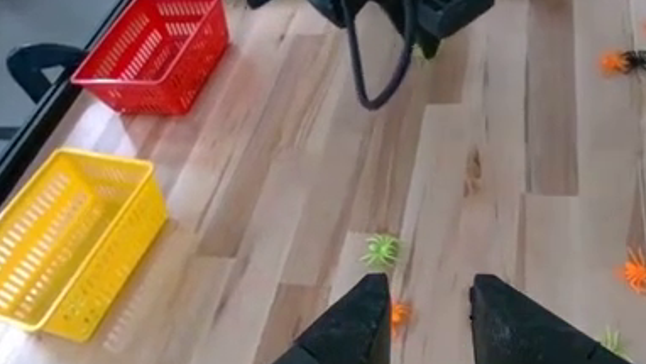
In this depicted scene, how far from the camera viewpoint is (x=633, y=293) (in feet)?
1.113

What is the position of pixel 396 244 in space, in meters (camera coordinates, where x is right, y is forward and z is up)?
(0.057, 0.417, -0.048)

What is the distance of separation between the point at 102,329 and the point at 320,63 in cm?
32.8

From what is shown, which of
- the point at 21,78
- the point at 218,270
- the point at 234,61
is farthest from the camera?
the point at 21,78

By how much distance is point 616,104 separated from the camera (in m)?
0.443

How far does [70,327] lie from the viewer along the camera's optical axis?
41.9 cm

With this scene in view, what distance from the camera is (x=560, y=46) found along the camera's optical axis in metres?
0.507

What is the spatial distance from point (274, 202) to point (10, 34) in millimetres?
2819

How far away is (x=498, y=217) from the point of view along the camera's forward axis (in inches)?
16.04

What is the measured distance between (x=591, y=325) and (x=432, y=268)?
0.379 ft

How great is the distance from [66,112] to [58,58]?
69 millimetres

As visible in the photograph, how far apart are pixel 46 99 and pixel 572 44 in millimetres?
567

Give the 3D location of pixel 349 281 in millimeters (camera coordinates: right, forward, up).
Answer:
(20, 409, -75)

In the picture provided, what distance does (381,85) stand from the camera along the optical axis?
0.541 meters

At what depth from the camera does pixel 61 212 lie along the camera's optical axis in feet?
1.684

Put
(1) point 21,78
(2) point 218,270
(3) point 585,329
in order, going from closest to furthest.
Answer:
(3) point 585,329, (2) point 218,270, (1) point 21,78

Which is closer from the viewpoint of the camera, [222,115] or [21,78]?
[222,115]

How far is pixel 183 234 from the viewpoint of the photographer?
0.486 m

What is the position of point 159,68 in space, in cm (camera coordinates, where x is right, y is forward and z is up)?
(-18.7, 66.9, 13.1)

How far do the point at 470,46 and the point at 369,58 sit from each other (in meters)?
0.104

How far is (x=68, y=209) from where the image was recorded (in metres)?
0.517

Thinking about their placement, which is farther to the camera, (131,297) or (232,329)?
(131,297)

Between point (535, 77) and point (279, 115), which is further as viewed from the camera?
point (279, 115)
